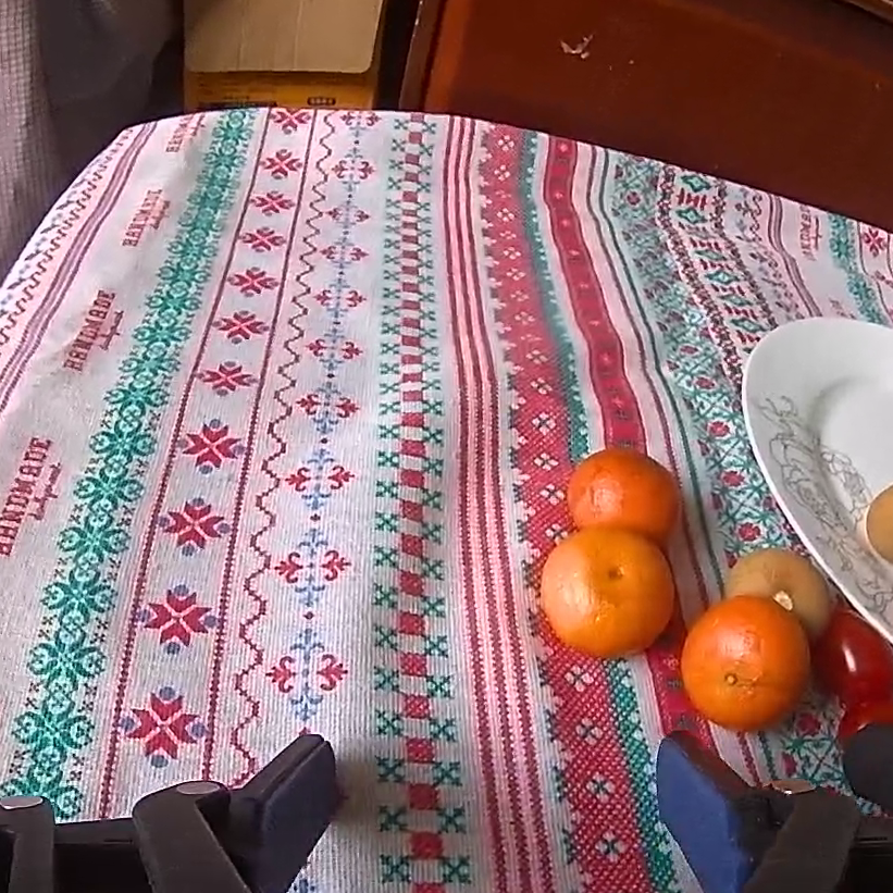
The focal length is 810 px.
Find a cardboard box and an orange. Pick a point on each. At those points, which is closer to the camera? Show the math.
Cardboard box: pixel (289, 27), depth ~ 40.6 cm
Orange: pixel (604, 582), depth ~ 19.2 cm
Comparison: 19.2 < 40.6
Answer: orange
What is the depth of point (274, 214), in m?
0.30
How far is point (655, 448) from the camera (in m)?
0.26
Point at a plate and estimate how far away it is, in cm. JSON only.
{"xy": [852, 405], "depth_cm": 29.9}
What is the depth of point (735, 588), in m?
0.21
